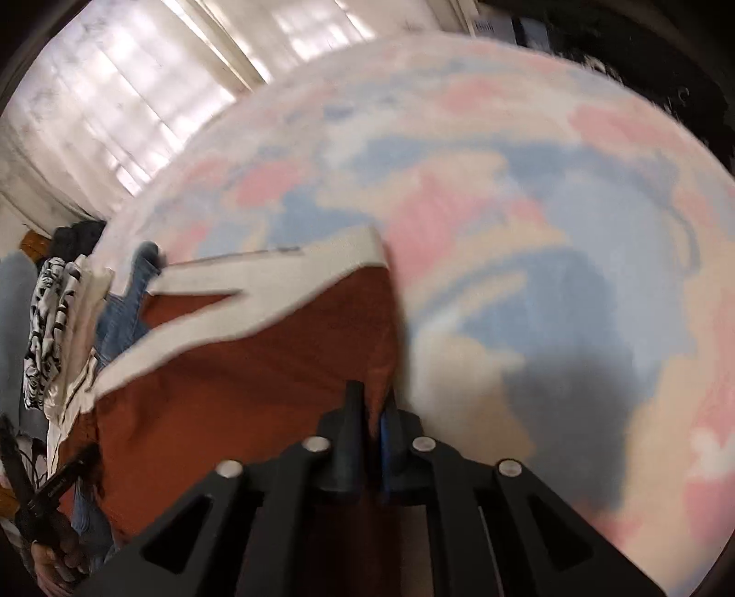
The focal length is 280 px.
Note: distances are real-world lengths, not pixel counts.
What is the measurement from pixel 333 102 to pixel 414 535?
17.05 inches

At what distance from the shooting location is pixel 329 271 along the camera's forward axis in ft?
0.493

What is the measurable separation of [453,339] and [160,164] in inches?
56.21

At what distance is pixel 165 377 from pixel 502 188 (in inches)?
9.95

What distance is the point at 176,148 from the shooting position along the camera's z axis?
33.55 inches

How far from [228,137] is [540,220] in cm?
57.0

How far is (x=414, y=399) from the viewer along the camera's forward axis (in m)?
0.111

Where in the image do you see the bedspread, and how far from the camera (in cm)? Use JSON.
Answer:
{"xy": [528, 230], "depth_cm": 12.1}

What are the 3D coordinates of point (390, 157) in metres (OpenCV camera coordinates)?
(0.016, -0.122, 0.191)

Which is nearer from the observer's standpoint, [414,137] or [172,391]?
[172,391]

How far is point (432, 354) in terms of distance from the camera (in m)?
0.116

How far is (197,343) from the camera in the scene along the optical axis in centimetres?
15.6

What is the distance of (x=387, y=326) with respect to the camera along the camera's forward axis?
12.7 centimetres

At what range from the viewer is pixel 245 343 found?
0.144 m

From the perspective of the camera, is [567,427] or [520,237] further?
[520,237]

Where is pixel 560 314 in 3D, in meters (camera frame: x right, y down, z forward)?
(0.080, -0.001, 0.099)

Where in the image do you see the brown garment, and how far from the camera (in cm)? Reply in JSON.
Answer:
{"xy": [257, 377], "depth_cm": 13.5}

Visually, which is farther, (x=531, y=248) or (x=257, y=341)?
(x=257, y=341)

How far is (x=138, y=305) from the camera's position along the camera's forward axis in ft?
0.721
